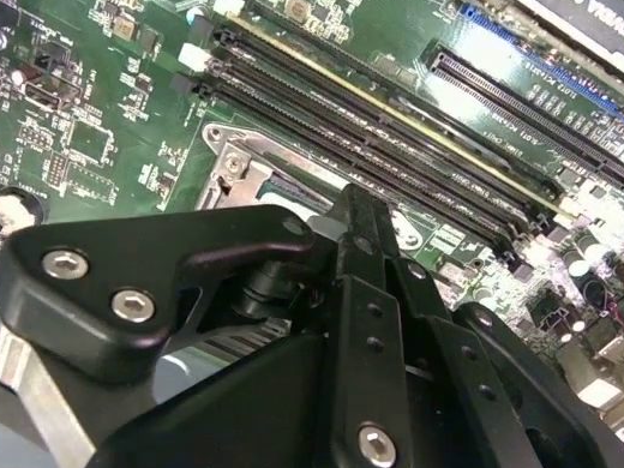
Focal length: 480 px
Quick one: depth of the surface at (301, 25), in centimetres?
17.0cm
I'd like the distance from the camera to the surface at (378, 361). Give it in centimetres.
7.9cm
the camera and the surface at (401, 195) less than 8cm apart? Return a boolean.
false
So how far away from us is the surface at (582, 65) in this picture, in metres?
0.102m
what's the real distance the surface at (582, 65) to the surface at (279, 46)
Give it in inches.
4.0in
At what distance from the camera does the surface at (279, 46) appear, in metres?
0.167m
